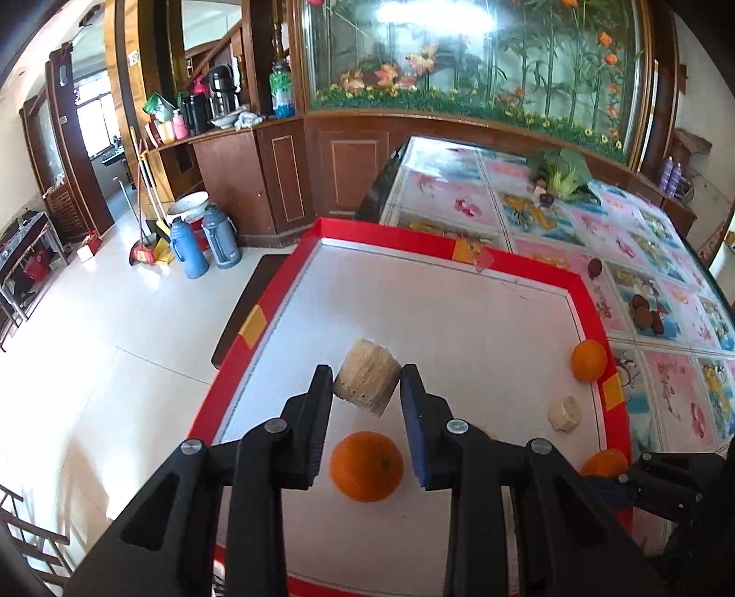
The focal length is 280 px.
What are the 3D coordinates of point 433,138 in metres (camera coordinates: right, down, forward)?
(0.169, -0.399, 0.589)

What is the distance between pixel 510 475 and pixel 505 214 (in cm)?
35.9

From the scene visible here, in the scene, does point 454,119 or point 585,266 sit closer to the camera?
point 585,266

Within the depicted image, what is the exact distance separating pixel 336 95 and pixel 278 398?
4.554 ft

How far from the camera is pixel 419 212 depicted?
1.049ft

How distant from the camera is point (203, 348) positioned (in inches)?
43.38

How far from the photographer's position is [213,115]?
1.110 meters

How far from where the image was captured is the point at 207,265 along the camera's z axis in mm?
1438

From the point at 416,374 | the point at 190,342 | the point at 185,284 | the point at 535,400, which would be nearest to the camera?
the point at 416,374

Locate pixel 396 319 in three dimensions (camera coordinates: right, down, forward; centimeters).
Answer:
(2.3, 1.2, 20.1)

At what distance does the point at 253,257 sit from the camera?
1515mm

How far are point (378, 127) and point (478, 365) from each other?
49.42 inches

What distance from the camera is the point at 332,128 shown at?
114.8 centimetres

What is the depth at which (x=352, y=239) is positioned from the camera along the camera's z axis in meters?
0.252

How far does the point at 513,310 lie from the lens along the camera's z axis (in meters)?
0.213

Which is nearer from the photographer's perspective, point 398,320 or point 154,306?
point 398,320

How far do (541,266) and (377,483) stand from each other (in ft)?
0.740

